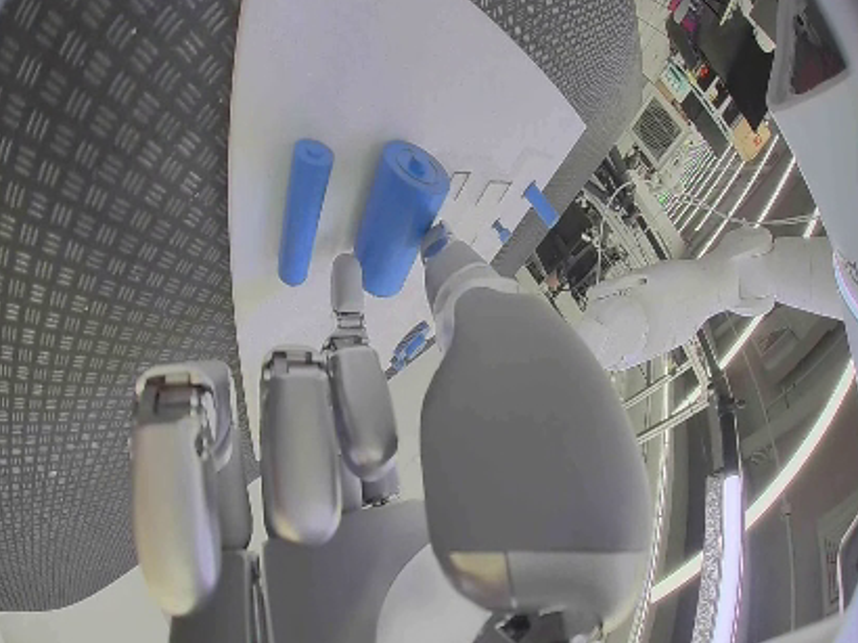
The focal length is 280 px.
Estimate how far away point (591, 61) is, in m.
0.18
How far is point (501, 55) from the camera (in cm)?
11.7
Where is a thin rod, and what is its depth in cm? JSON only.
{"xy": [304, 212], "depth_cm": 9.3}
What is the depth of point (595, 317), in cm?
36.1
